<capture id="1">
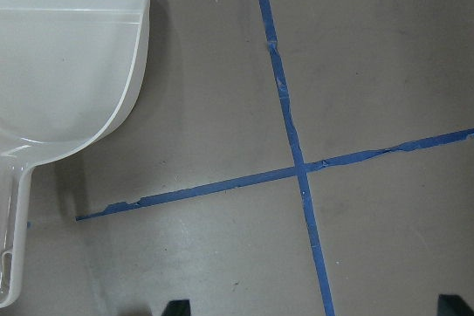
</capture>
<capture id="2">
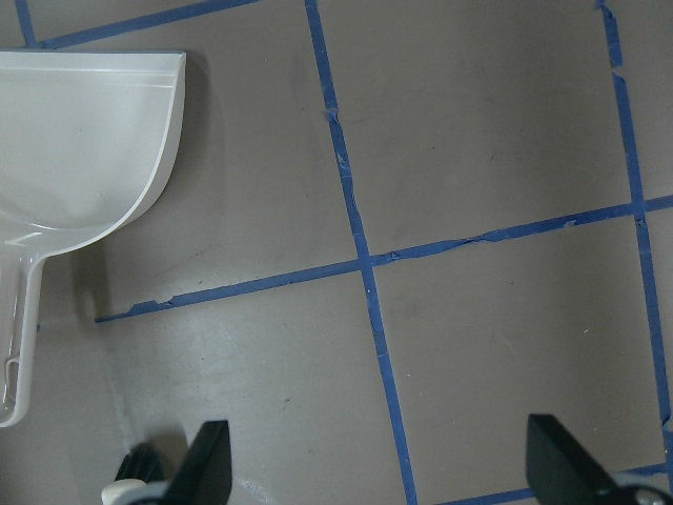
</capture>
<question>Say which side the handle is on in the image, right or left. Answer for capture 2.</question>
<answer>Left.</answer>
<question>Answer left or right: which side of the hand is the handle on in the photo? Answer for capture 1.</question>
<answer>Left.</answer>
